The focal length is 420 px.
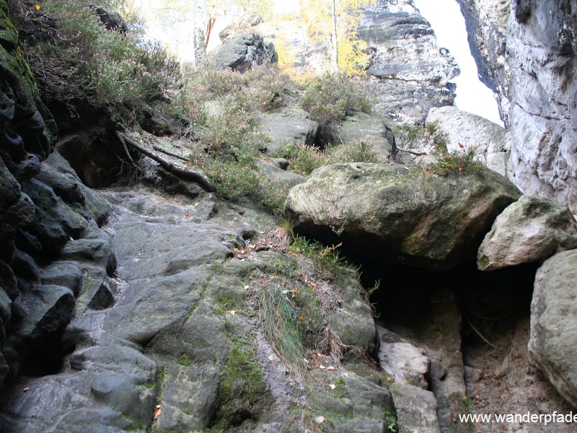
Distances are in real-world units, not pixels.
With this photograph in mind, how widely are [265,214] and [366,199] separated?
8.35 feet

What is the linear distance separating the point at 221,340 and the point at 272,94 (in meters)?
11.1

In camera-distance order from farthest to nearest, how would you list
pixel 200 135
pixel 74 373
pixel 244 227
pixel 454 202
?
pixel 200 135 > pixel 244 227 > pixel 454 202 > pixel 74 373

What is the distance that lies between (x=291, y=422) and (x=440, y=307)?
458cm

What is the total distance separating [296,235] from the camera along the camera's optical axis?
301 inches

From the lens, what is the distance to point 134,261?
627 cm

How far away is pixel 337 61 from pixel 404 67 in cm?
631

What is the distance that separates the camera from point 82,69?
7.93 meters

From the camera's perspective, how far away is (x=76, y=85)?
7.66m

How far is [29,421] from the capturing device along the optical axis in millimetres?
3691

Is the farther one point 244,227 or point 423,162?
point 423,162

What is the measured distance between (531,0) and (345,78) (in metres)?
7.18

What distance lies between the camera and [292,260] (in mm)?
6691

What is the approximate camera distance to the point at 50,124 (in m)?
6.49

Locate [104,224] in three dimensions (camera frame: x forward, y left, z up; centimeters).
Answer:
(688, 305, -14)

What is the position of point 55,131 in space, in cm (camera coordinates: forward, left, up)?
(663, 372, 135)

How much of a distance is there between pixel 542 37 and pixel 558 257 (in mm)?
7404

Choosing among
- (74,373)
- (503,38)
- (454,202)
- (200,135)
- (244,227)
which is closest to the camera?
(74,373)

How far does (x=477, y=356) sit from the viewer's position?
7500 millimetres

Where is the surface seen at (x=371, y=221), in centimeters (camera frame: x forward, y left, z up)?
(668, -133, -8)

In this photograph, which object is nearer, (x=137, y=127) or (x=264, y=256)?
(x=264, y=256)

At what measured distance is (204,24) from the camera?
19515 millimetres

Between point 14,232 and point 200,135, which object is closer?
point 14,232
